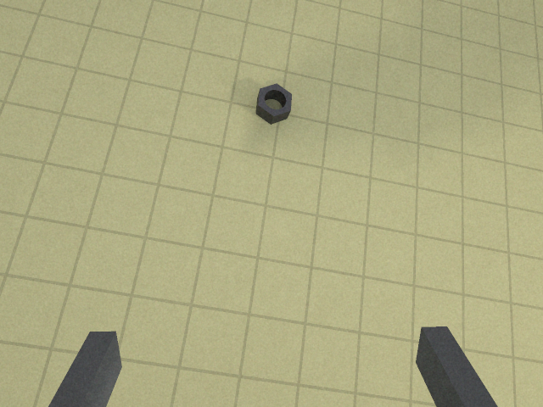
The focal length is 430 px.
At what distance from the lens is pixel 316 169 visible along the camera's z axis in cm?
25.2

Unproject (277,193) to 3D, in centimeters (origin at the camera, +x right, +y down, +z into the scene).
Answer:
(0.3, -0.6, 24.3)

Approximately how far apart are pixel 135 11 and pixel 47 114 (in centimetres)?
8.5

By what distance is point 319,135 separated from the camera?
0.260 meters

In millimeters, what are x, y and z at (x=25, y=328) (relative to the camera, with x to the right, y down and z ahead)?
(-115, 58, 199)

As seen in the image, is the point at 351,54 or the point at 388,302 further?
the point at 351,54

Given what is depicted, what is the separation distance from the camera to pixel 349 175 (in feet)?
0.837

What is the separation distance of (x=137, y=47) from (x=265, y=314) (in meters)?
0.172

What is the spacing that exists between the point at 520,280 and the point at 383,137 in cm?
11.6

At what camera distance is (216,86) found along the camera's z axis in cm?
25.7

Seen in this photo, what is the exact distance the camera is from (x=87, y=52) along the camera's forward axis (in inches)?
9.76

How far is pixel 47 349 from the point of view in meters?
0.198

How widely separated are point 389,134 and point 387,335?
0.120 m

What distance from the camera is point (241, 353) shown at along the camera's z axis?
0.702 feet

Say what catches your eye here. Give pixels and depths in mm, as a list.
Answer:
- nut [277, 96]: 257 mm

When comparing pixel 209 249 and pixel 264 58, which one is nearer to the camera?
pixel 209 249

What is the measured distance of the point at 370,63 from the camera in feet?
0.929

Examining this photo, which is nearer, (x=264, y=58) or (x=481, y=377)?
(x=481, y=377)
